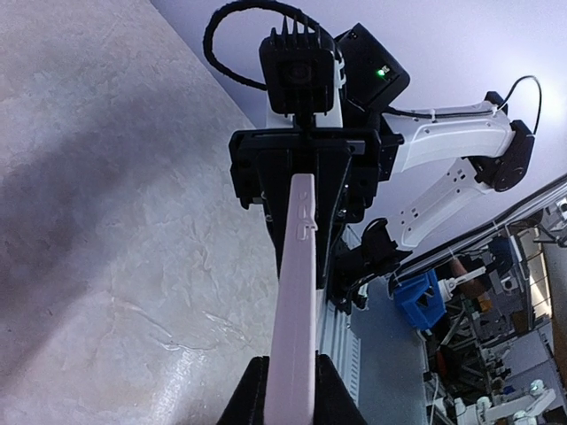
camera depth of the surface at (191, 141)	437 mm.
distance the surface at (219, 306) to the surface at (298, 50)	276 mm.
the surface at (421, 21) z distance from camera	527 mm.
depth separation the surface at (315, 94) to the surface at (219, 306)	173 mm.
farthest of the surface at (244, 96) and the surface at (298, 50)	The surface at (244, 96).
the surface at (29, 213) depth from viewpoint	196 mm.
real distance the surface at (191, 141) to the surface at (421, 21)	523 mm.
